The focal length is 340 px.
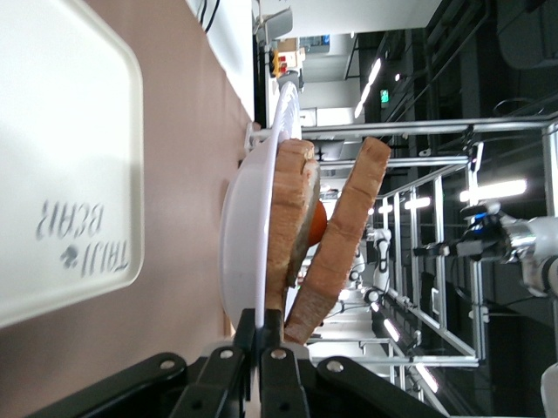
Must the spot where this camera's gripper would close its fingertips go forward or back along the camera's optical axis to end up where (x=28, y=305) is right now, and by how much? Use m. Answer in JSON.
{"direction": "forward", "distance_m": 0.081}

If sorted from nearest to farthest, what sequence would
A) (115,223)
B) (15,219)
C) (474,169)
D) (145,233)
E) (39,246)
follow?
1. (15,219)
2. (39,246)
3. (115,223)
4. (145,233)
5. (474,169)

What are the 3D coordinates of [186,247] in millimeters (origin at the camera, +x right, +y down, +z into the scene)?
(-162, 59, 574)

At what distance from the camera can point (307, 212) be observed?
0.572ft

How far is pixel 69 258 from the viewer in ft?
0.953

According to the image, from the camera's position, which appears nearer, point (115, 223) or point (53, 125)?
point (53, 125)

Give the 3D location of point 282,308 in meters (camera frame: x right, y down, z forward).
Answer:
(0.000, 0.050, 0.178)

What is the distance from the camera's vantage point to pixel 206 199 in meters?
0.695

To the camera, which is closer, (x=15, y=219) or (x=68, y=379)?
(x=15, y=219)

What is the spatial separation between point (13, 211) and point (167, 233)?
0.268 m

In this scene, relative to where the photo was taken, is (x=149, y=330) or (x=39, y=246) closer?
(x=39, y=246)

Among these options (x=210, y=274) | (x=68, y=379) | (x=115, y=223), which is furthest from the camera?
(x=210, y=274)

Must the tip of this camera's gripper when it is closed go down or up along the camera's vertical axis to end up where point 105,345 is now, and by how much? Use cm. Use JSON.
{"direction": "down", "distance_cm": 7.2}

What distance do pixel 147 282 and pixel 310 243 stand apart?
1.050ft

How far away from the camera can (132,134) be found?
39.9 centimetres

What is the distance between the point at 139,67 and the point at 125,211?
0.192 m

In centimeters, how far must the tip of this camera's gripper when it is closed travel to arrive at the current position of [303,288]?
3.3

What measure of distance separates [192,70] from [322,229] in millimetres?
557

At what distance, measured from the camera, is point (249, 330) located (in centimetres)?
13.9

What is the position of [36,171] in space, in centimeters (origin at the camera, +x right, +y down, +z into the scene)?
(-19.0, -3.2, 25.8)

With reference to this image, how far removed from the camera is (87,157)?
12.59 inches

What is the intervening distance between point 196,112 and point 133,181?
0.980ft

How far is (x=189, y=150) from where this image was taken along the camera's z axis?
60.9 cm

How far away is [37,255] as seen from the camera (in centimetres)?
25.8

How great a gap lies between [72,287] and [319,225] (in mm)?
236

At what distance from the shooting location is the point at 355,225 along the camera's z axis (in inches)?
6.89

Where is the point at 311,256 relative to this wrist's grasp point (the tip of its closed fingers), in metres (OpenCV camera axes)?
(0.027, -0.038, 0.027)
